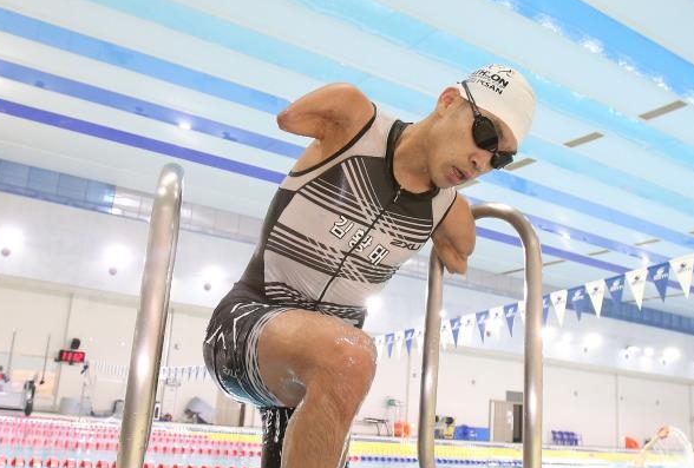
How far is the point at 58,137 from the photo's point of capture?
13886 millimetres

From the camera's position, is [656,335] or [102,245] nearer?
[102,245]

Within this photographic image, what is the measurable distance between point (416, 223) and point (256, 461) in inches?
266

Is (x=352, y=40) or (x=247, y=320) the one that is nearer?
(x=247, y=320)

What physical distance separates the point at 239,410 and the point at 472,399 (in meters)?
7.82

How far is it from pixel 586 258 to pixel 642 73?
10.1 metres

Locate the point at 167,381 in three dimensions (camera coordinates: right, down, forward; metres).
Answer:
(-4.59, 3.83, 16.56)

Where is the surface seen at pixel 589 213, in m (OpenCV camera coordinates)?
(5.62, -0.47, 14.25)

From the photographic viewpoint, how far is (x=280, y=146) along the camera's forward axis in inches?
506

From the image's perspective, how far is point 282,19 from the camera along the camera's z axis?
883cm

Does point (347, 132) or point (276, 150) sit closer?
point (347, 132)

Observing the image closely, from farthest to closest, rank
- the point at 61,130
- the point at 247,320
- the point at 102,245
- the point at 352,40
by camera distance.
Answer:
1. the point at 102,245
2. the point at 61,130
3. the point at 352,40
4. the point at 247,320

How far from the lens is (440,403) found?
65.9 ft

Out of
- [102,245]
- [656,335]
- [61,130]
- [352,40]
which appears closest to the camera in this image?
[352,40]

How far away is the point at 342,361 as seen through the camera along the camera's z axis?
1.16 meters

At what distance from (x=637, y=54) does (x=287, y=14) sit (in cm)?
466

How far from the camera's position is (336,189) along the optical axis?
4.79 ft

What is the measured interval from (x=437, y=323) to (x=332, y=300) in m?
0.52

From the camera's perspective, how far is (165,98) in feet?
37.8

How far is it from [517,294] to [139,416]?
20.2 m

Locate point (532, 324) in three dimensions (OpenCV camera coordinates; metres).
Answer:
(0.51, 0.25, 1.67)

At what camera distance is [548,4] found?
303 inches

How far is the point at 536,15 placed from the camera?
25.9 feet
